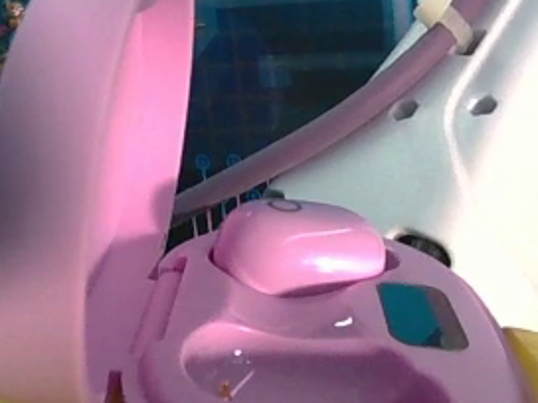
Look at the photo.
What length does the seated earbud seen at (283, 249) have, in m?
0.020 metres.
